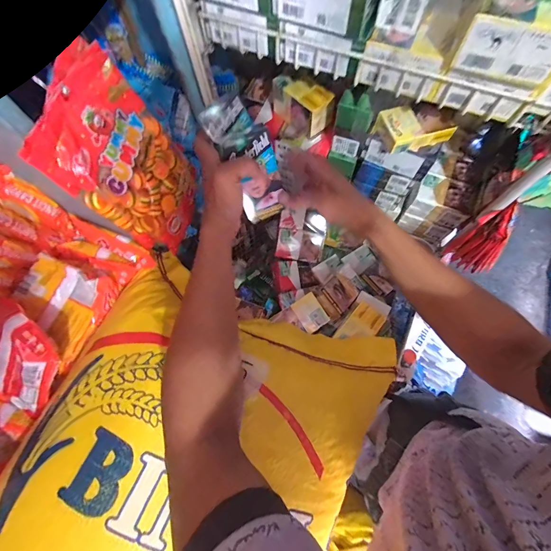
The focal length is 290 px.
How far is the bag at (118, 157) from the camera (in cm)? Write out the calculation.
Edges: (46, 92), (195, 195)
Real size ≈ 21.1 cm
Size in the image = √((195 − 46)² + (195 − 92)²) = 181 px
Distance = focal length × real size ÷ size in the image = 290 × 21.1 ÷ 181 = 33.8 cm
